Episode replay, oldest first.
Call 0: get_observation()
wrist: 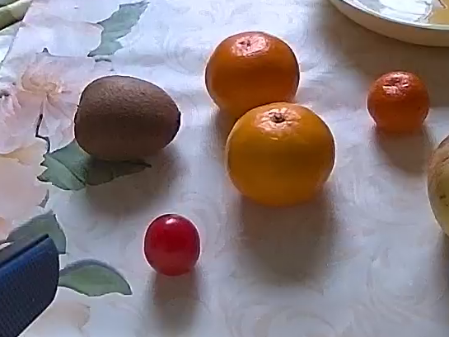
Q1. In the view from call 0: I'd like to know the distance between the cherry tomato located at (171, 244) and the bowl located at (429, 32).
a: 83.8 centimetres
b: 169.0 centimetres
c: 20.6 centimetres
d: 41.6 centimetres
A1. c: 20.6 centimetres

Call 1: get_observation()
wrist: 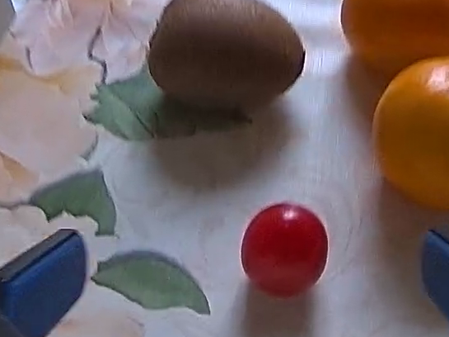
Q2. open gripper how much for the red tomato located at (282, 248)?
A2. 2.8 centimetres

